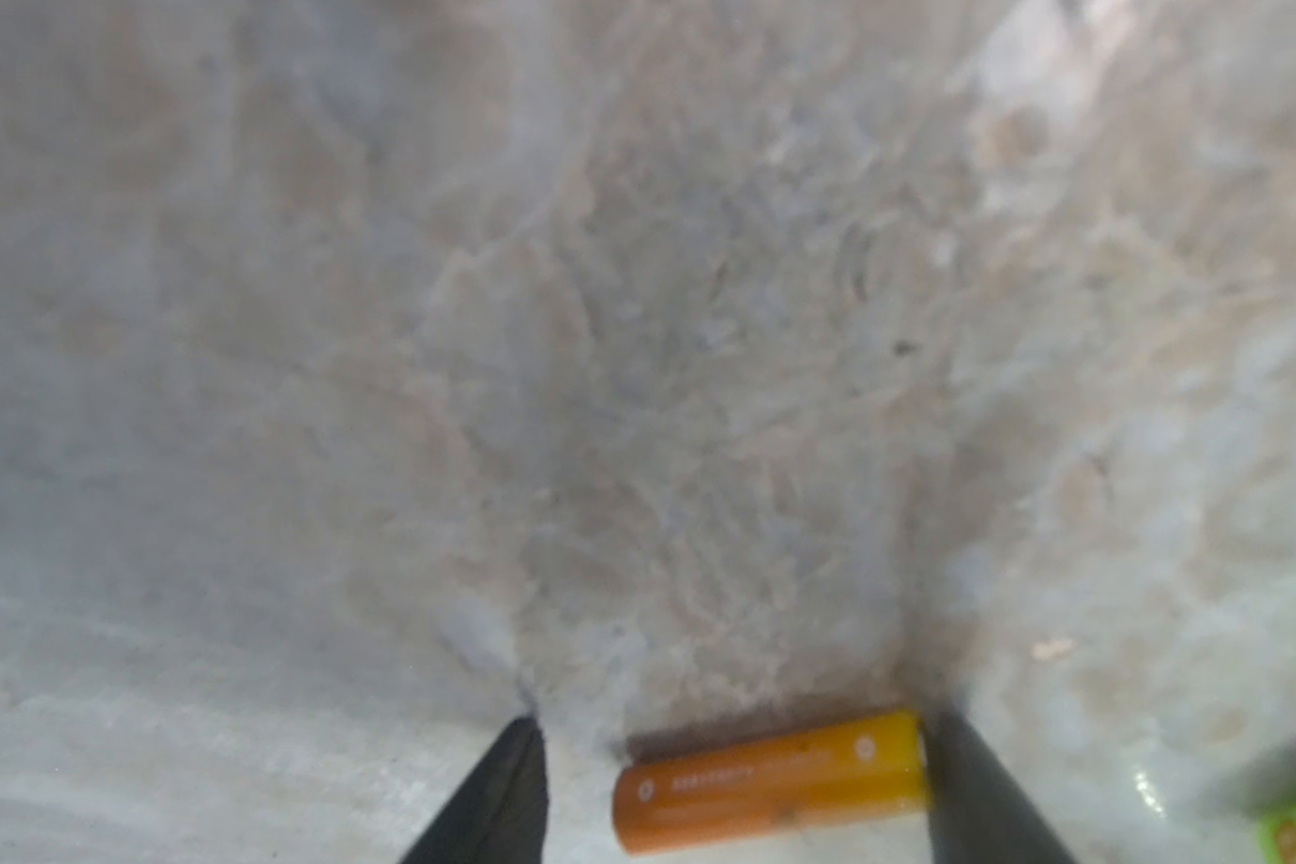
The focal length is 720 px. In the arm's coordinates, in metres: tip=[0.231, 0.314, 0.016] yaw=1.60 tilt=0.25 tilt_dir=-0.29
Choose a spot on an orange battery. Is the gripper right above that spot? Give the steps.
Orange battery: at (851, 770)
Going straight down, the gripper lands at: (728, 760)
Gap right in the image ≈ 0.016 m
Gap up in the image ≈ 0.005 m
Image right, in the arm's axes = (cos(yaw), sin(yaw)) = (cos(1.60), sin(1.60)) = (-0.029, 1.000)
Image up, in the arm's axes = (-sin(yaw), cos(yaw)) = (-1.000, -0.029)
Move = gap right * image right + gap up * image up = 0.016 * (-0.029, 1.000) + 0.005 * (-1.000, -0.029) = (-0.005, 0.016) m
Target = tip + move = (0.231, 0.314) + (-0.005, 0.016) = (0.226, 0.330) m
Length of the move = sqrt((-0.005)^2 + 0.016^2) = 0.017 m
Lined up (within 0.02 m)? 0.017 < 0.02, so yes
